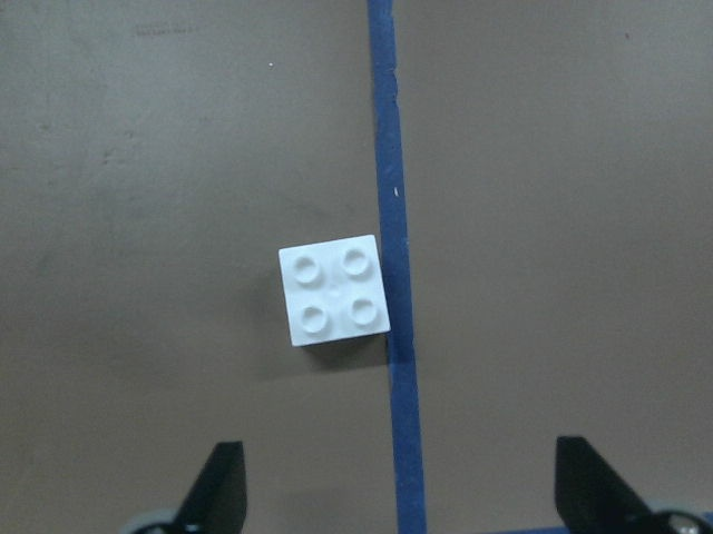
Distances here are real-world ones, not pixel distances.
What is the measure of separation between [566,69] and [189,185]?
5.82 inches

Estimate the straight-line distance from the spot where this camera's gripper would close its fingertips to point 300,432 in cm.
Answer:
3.7

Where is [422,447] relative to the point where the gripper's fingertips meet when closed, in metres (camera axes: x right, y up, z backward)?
(0.010, -0.005, -0.020)

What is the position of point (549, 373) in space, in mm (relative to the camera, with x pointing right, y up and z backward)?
(68, -38, -184)

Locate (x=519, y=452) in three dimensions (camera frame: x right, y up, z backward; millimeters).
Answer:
(56, -65, -181)

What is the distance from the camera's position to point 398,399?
0.181 metres

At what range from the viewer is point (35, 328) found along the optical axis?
0.591 ft

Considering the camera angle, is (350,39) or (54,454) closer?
(54,454)

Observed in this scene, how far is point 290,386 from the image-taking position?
18.1 cm

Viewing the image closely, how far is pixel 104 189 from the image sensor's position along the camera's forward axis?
18.7cm

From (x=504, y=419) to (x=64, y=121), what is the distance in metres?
0.191

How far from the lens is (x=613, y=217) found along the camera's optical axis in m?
0.191

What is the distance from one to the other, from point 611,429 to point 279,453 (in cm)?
11.7

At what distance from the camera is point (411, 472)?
0.179 metres

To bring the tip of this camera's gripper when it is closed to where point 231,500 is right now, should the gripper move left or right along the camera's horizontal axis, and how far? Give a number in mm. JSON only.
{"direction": "left", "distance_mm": 44}

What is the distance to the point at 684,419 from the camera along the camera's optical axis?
18.4 cm

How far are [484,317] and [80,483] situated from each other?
0.492 ft

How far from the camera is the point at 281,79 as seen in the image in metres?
0.193

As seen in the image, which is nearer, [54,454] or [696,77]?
[54,454]

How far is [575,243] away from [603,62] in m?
0.072

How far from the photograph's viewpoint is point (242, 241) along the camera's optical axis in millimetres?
186

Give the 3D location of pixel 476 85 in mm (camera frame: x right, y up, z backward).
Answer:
(44, 69, -195)

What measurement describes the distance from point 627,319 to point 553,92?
8.9 centimetres

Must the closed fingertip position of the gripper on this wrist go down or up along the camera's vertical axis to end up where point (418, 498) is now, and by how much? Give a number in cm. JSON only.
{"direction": "down", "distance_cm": 2.2}
